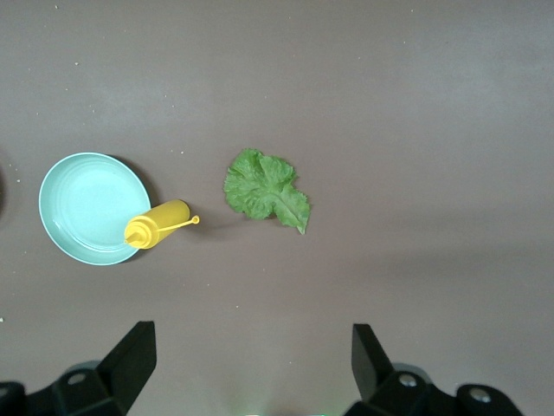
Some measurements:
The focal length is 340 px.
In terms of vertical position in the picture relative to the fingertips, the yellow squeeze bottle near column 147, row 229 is further up.
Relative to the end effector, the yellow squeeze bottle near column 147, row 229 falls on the left.
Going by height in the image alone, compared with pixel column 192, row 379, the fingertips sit higher.
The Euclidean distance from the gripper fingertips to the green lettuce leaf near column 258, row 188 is 0.412 m.
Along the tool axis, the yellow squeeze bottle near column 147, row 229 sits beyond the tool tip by 0.280 m.
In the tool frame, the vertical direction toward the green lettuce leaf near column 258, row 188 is up.
